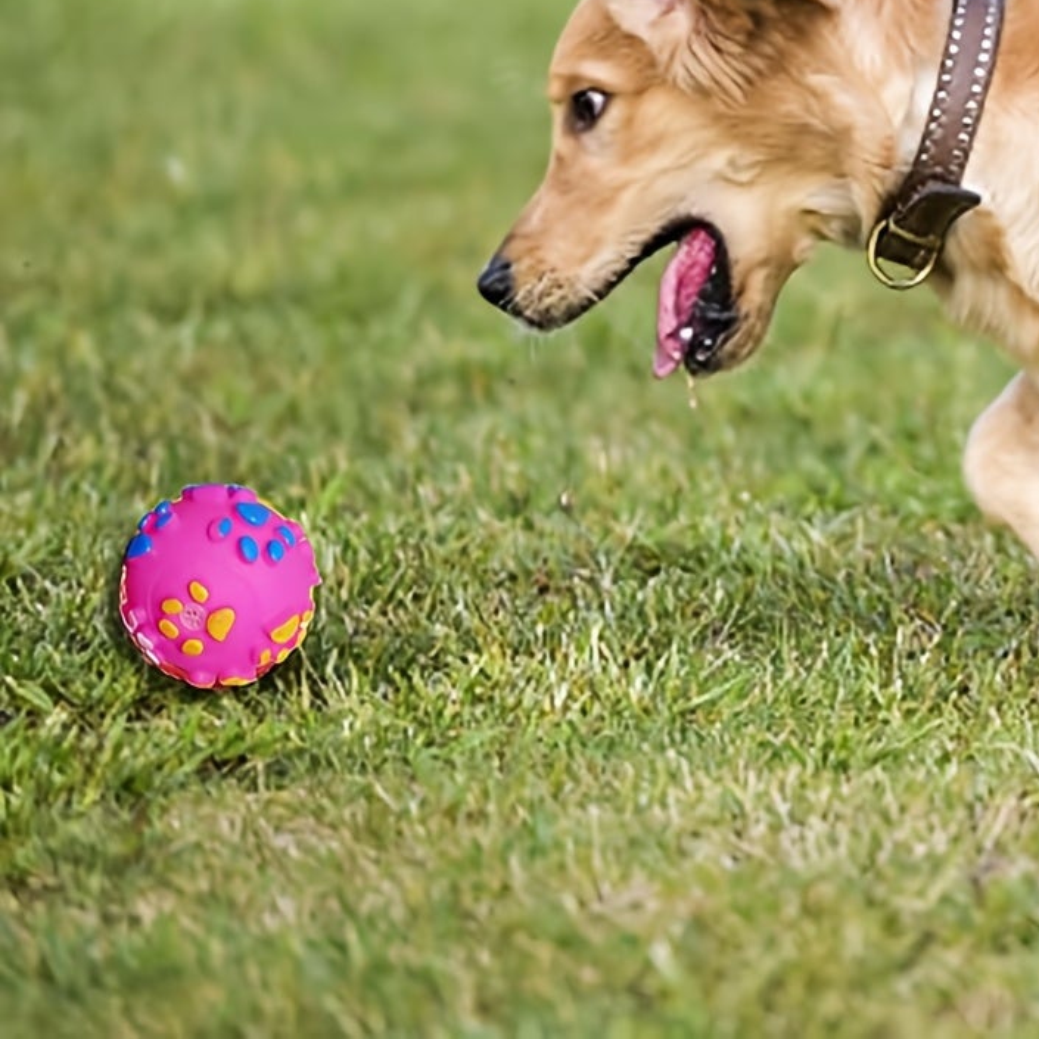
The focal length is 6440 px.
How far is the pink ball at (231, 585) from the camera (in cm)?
940.6
